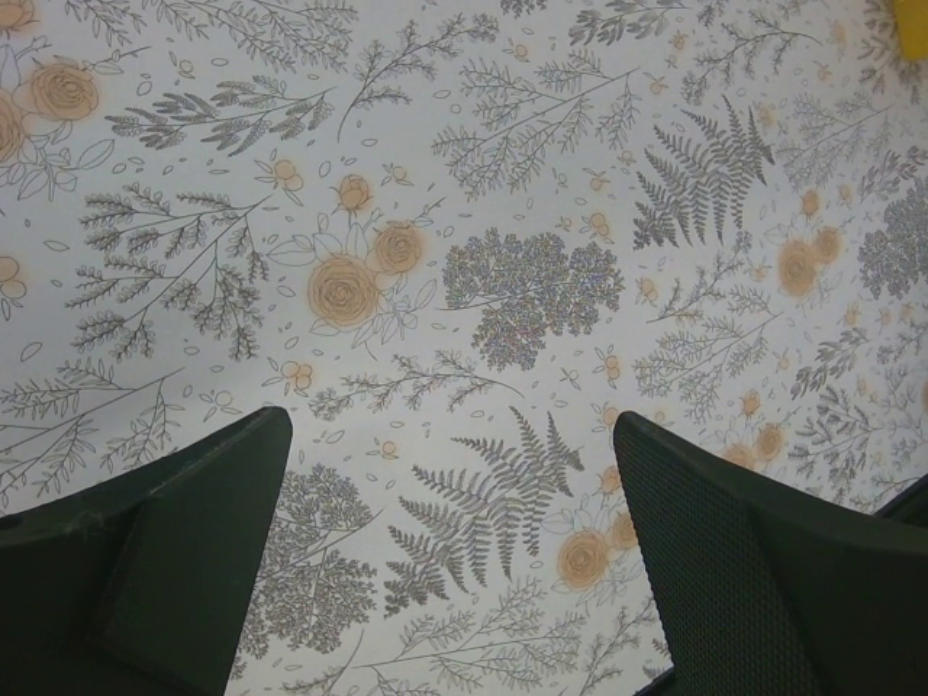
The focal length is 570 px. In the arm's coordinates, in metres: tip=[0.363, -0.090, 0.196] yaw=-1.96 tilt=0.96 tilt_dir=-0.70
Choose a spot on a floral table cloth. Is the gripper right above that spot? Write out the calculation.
Floral table cloth: at (453, 231)
Spot straight below the gripper: (322, 389)
Offset right in the picture ≈ 0.076 m
Offset up in the picture ≈ 0.093 m
Picture right, in the arm's axes = (cos(yaw), sin(yaw)) = (cos(-1.96), sin(-1.96)) = (-0.379, -0.925)
Picture up, in the arm's axes = (-sin(yaw), cos(yaw)) = (0.925, -0.379)
Move = offset right × picture right + offset up × picture up = 0.076 × (-0.379, -0.925) + 0.093 × (0.925, -0.379) = (0.057, -0.106) m
Goal = tip + move = (0.363, -0.090) + (0.057, -0.106) = (0.420, -0.196) m
Length of the move = √(0.057² + (-0.106)²) = 0.120 m
Lined up (within 0.02 m)? 0.120 ≥ 0.02, so no
